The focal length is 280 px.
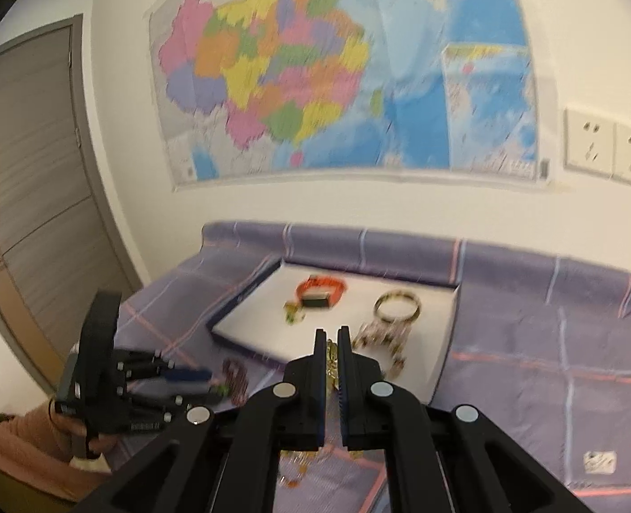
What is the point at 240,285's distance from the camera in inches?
18.64

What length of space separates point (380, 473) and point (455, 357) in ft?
0.503

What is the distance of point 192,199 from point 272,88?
1.476 feet

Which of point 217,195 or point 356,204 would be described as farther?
point 217,195

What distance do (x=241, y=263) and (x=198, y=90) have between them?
17.41 inches

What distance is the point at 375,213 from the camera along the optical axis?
46.3cm

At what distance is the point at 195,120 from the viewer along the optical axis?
0.592 metres

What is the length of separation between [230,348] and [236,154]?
43.0 cm

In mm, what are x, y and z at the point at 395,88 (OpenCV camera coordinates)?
(114, -248, 337)

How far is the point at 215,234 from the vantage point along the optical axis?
705 millimetres

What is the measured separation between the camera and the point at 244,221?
2.160 feet

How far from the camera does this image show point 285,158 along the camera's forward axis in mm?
510

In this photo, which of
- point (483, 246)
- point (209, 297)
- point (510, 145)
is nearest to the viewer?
point (510, 145)

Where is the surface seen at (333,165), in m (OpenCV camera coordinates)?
(0.030, -0.159, 0.463)

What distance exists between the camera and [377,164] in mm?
417

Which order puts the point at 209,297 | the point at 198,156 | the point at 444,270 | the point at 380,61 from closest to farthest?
the point at 380,61 < the point at 444,270 < the point at 209,297 < the point at 198,156

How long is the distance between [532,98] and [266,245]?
579mm

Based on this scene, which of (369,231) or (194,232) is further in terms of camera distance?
(194,232)

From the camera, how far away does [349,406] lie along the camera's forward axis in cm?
7.0

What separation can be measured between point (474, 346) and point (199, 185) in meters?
0.740

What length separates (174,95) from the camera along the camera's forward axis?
59.1 centimetres

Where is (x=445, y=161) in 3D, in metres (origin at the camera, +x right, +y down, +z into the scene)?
(0.189, -0.143, 0.354)

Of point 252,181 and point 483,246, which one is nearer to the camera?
point 483,246
